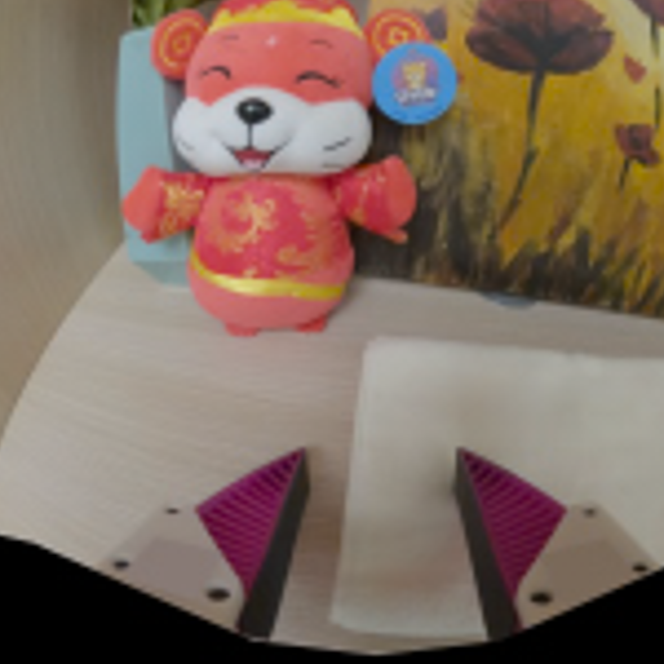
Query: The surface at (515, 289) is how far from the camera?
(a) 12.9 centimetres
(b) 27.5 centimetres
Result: (b)
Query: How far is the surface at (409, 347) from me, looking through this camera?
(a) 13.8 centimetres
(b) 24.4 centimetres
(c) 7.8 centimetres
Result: (b)
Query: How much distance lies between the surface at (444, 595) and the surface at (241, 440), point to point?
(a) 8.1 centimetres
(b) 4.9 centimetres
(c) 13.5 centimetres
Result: (c)
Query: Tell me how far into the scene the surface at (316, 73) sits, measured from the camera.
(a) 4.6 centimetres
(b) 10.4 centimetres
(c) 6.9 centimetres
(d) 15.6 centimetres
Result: (d)
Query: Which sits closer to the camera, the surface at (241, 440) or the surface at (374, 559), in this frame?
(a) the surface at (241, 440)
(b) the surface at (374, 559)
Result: (b)
